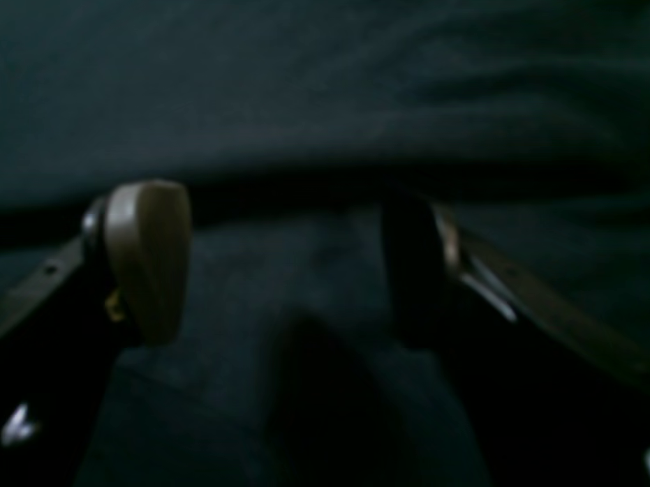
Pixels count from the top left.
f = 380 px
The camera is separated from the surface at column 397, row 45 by 15.8cm.
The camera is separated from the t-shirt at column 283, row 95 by 16.6cm.
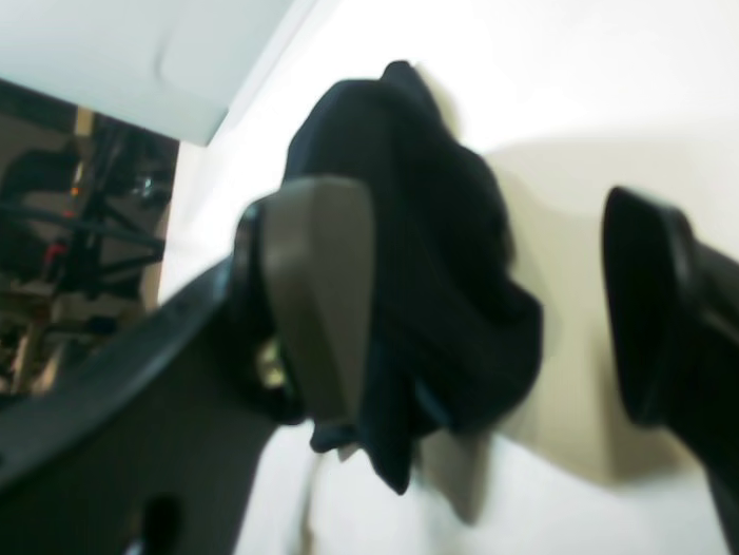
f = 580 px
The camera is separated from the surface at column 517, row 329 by 24.9cm.
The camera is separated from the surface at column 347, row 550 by 35.2cm.
